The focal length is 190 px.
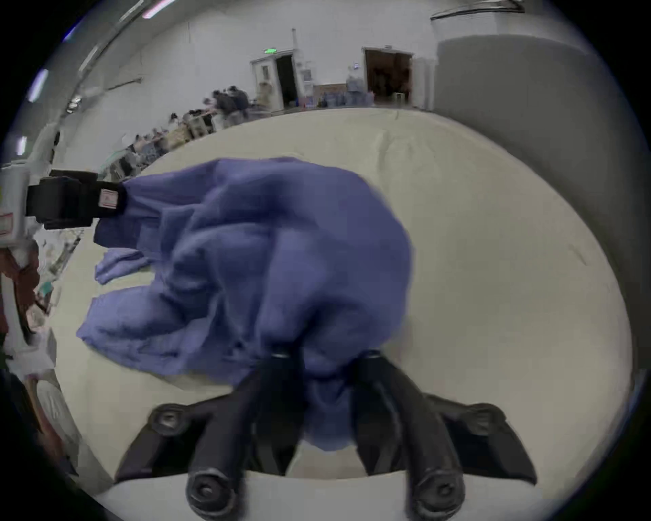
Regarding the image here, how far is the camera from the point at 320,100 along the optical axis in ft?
14.803

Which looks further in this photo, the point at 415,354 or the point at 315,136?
the point at 315,136

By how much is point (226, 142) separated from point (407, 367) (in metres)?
0.842

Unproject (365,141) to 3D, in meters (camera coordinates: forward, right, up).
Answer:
(0.378, 0.091, 0.270)

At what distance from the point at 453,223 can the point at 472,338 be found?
0.132m

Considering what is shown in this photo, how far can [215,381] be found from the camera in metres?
0.089

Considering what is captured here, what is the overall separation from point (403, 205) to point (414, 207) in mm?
13

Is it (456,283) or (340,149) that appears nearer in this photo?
(456,283)

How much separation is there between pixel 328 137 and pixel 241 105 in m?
4.927

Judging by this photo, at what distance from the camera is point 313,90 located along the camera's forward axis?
4.364 m

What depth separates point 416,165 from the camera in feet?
0.931

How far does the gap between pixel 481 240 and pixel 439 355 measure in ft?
0.462

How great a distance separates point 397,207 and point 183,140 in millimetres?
5788

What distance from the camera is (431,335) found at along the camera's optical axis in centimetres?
11.7

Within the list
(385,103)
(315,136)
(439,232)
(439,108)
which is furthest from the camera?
(385,103)

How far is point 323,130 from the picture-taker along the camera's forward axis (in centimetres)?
48.3

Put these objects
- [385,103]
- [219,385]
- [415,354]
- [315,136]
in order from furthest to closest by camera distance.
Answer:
1. [385,103]
2. [315,136]
3. [415,354]
4. [219,385]

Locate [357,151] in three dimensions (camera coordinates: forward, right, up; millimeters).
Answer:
(336, 63, 213)

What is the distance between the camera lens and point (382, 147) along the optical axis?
0.347 m

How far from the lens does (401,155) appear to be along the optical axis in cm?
31.5

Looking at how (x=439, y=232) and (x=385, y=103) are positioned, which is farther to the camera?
(x=385, y=103)

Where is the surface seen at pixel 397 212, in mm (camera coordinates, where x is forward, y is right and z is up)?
(203, 81, 54)

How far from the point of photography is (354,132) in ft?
1.460
